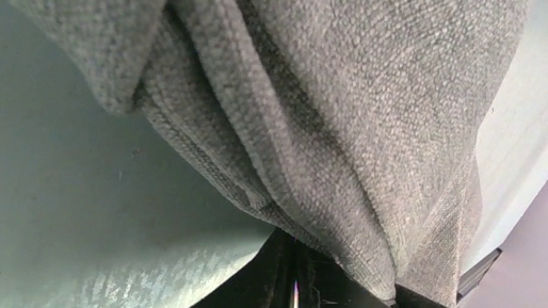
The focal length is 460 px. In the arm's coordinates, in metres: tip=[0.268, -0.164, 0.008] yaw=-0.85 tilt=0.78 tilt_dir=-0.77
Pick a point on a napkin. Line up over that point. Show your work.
Napkin: at (321, 80)
Where the gripper would land: (283, 226)
Gap right in the image ≈ -0.007 m, ignoring height (the point only appears right of the landing spot because of the viewpoint)
Gap up in the image ≈ 0.071 m
Image right, in the arm's axes = (cos(yaw), sin(yaw)) = (cos(-0.85), sin(-0.85)) = (0.660, -0.751)
Image up, in the arm's axes = (-sin(yaw), cos(yaw)) = (0.751, 0.660)
Move = gap right × image right + gap up × image up = -0.007 × (0.660, -0.751) + 0.071 × (0.751, 0.660) = (0.049, 0.052) m
Goal = tip + move = (0.268, -0.164) + (0.049, 0.052) = (0.317, -0.112) m
Length of the move = √(0.049² + 0.052²) = 0.071 m
Lined up before moving (within 0.02 m)? 0.071 ≥ 0.02, so no
